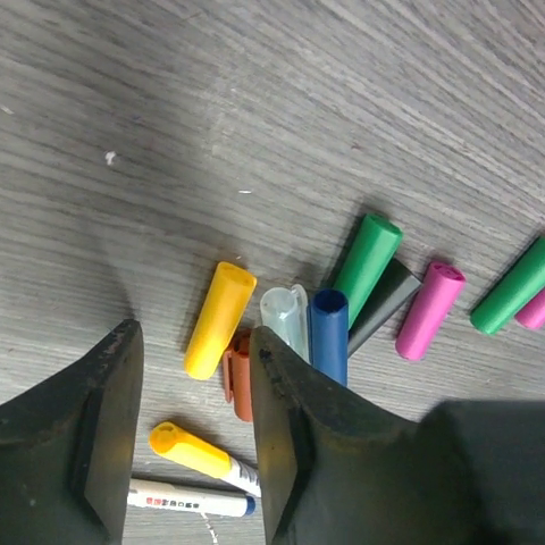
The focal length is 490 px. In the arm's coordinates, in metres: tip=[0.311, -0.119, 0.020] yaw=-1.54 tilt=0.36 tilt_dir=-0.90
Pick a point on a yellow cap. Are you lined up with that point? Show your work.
Yellow cap: at (233, 281)
Where the gripper would land: (194, 334)
Gap right in the picture ≈ 0.010 m
Gap up in the picture ≈ 0.023 m
Picture right, in the arm's axes = (cos(yaw), sin(yaw)) = (cos(-1.54), sin(-1.54)) = (0.031, -1.000)
Picture up, in the arm's axes = (-sin(yaw), cos(yaw)) = (1.000, 0.031)
Move = gap right × picture right + gap up × picture up = 0.010 × (0.031, -1.000) + 0.023 × (1.000, 0.031) = (0.023, -0.009) m
New position = tip + move = (0.311, -0.119) + (0.023, -0.009) = (0.334, -0.128) m
Distance to move = √(0.023² + (-0.009)²) = 0.025 m
Lined up (within 0.02 m)? 0.025 ≥ 0.02, so no
